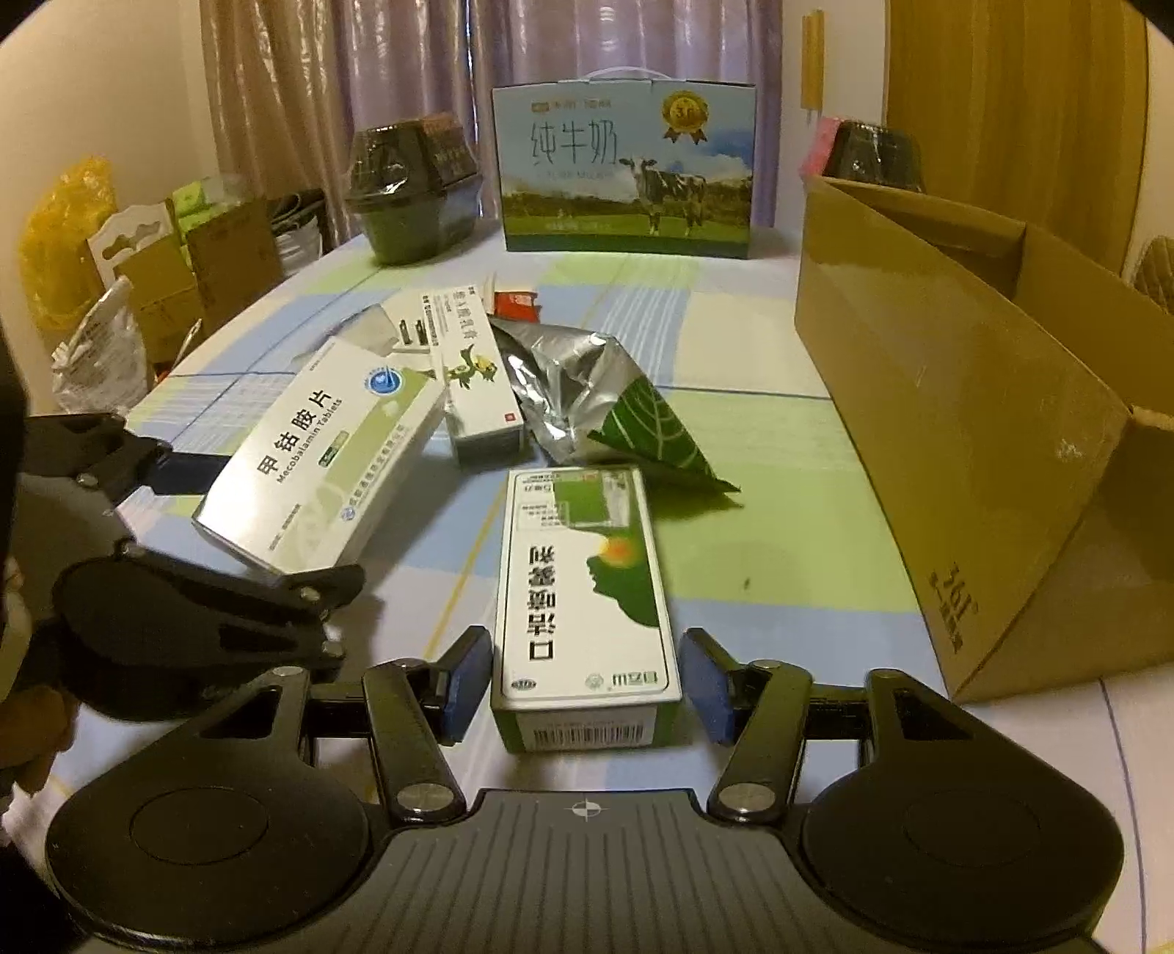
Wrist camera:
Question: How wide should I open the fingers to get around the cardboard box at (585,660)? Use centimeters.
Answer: 4.9 cm

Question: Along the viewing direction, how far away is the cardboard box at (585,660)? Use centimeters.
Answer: 14.8 cm

